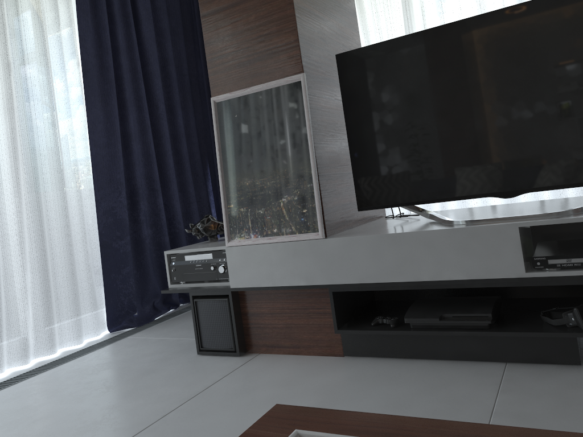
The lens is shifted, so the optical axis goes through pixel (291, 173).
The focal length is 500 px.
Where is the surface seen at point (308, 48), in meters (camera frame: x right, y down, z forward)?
(0.07, -0.56, 2.22)

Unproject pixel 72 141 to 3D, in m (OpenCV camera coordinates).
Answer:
(-1.34, -0.20, 3.07)

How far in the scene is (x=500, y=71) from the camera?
6.27 feet

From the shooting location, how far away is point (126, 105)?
3454mm

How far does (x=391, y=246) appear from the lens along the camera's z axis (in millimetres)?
1928

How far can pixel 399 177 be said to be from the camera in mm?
2114

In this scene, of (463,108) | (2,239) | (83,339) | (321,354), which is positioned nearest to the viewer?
(463,108)

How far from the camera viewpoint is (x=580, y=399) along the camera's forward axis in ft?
4.80

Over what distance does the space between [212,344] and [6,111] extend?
166 centimetres

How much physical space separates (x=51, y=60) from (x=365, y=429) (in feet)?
9.83

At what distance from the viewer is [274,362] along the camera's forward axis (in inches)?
85.1

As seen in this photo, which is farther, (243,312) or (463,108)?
(243,312)

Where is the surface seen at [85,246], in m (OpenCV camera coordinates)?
(-1.25, 0.44, 3.05)

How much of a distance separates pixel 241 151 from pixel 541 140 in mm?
1229

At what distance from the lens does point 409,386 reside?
67.6 inches

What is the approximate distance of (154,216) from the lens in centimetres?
355

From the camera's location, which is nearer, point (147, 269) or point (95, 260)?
point (95, 260)

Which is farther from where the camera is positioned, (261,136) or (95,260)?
(95,260)

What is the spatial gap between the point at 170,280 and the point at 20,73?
1469 millimetres

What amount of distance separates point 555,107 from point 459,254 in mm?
637

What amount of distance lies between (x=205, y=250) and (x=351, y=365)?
88cm

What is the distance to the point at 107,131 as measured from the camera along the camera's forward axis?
330 centimetres

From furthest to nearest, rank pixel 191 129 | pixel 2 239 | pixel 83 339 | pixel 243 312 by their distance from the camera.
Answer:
pixel 191 129 → pixel 83 339 → pixel 2 239 → pixel 243 312
